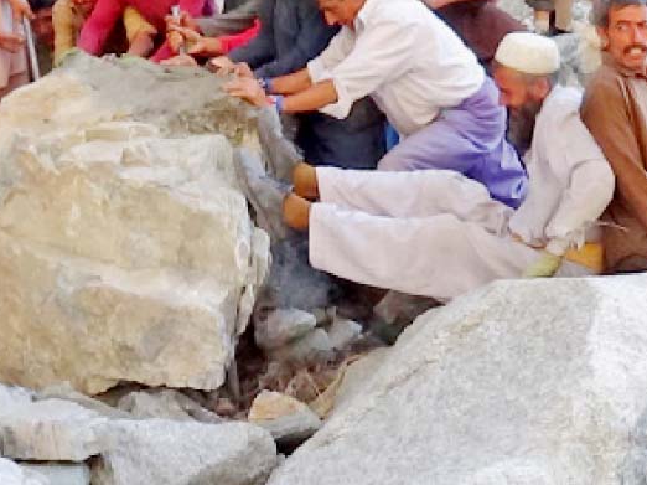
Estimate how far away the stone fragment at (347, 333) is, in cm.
534.0
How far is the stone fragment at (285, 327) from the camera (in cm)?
522.3
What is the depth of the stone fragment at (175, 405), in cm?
487.9
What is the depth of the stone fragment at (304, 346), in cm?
521.9
